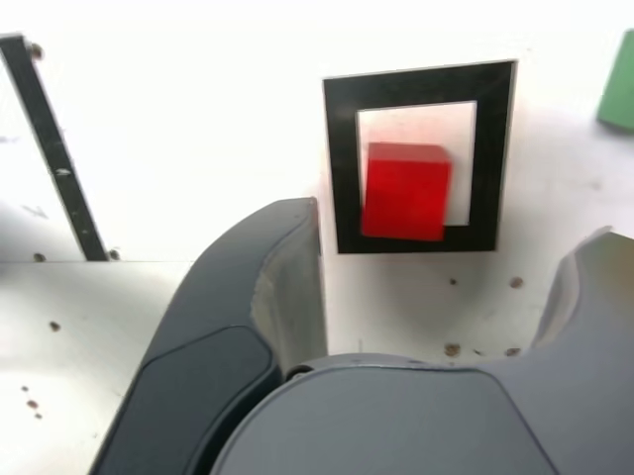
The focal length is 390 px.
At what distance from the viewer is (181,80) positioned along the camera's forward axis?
0.219 metres

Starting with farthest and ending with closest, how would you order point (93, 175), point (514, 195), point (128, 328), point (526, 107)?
point (128, 328) > point (93, 175) > point (514, 195) > point (526, 107)

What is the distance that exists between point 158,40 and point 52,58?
2.74 inches

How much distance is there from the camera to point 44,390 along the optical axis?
0.363m

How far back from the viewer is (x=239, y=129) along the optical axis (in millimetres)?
226

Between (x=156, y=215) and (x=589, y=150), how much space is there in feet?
0.855

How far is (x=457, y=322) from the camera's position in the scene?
0.853ft

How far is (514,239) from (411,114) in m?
0.098

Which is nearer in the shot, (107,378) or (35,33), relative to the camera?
(35,33)

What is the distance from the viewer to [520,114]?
0.655 feet

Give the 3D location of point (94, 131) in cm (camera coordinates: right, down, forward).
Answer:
(-13.8, -6.7, 24.1)

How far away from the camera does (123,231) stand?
0.270 metres

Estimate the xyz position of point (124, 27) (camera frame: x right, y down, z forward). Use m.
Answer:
(-0.105, -0.117, 0.211)

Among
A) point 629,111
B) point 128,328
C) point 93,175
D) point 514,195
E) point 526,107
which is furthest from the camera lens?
point 128,328

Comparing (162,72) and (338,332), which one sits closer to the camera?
(162,72)

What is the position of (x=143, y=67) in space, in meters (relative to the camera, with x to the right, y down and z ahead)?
(-0.098, -0.097, 0.219)

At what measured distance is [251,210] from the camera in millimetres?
247

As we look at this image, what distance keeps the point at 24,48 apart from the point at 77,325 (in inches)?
8.16

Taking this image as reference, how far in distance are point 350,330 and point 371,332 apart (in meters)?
0.015

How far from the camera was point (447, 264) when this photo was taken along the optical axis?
0.243m

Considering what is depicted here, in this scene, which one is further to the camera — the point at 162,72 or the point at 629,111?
the point at 162,72

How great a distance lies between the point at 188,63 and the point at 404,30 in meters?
0.118

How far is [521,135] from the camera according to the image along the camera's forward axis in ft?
0.669
